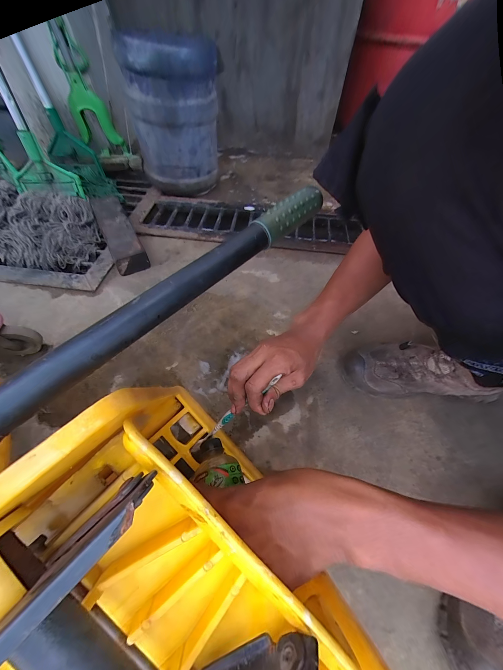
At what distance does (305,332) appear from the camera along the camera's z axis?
349 mm

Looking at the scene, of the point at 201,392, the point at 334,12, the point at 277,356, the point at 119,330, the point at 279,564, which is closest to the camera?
the point at 119,330

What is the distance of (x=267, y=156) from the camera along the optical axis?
108.8cm

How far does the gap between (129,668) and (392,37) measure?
159.5 cm

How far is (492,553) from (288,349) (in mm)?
223

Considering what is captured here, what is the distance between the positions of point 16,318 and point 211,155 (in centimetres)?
76.7

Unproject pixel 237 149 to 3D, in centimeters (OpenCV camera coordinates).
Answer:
(-6.6, -89.5, 113.5)

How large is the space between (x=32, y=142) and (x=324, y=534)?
1.034m

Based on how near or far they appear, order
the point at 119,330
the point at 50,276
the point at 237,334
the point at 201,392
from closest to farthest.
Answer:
the point at 119,330 < the point at 201,392 < the point at 237,334 < the point at 50,276

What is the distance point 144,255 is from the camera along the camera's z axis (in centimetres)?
60.9

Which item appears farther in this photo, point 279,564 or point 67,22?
point 67,22

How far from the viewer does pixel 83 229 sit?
0.673 metres

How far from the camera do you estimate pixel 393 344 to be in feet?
1.492

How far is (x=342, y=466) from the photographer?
0.385 meters

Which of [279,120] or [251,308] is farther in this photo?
[279,120]

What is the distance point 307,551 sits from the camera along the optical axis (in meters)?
0.185

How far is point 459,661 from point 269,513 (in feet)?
0.942

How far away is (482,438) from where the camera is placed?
41.0 cm

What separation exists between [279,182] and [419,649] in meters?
1.191

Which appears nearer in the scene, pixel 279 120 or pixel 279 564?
pixel 279 564

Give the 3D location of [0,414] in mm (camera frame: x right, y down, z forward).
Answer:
(-136, 43, 128)

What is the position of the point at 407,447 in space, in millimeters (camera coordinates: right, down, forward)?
(266, 191, 401)

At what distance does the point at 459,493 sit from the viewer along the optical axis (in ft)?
1.190
